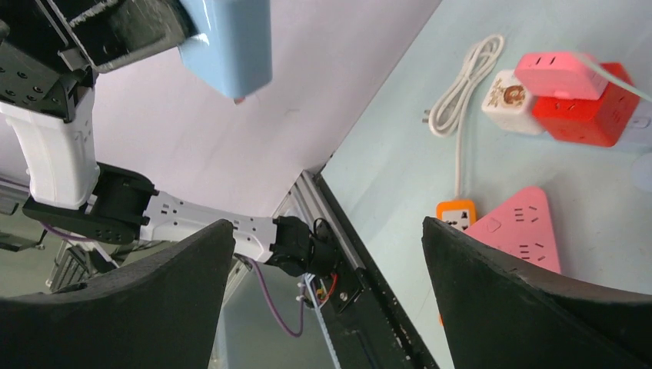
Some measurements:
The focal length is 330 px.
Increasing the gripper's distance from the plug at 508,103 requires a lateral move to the left.
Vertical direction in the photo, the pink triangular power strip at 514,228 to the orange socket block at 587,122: up.
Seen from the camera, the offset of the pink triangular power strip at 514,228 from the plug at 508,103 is 0.0 inches to the right, 5.5 inches down and 0.4 inches back.
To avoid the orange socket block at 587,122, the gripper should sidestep left.
